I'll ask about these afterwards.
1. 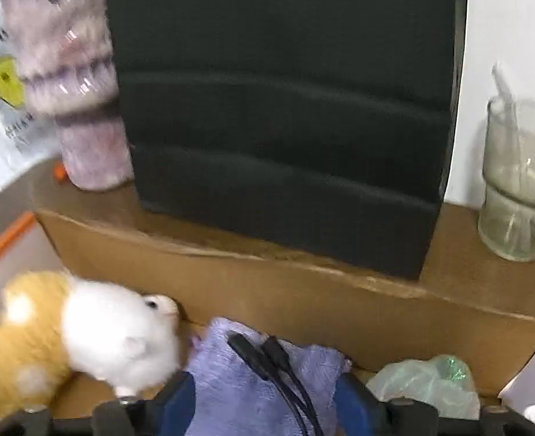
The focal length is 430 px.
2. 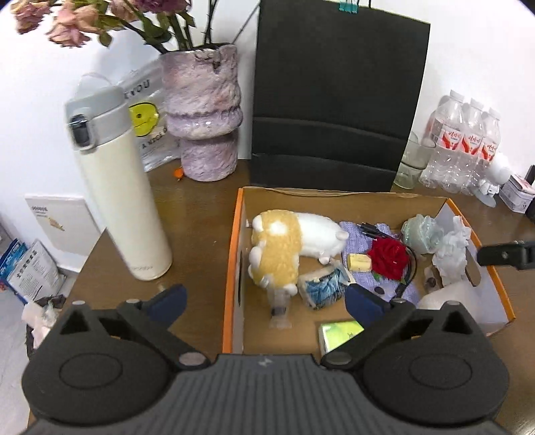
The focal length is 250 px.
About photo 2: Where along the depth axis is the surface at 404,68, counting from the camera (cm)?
26.6 cm.

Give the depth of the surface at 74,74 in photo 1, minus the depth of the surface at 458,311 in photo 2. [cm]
26.3 cm.

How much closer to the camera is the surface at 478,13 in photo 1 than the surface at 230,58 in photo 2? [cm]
4.2 cm.

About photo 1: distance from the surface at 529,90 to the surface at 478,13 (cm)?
7.2 cm.

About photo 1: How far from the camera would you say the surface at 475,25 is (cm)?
27.6 cm.

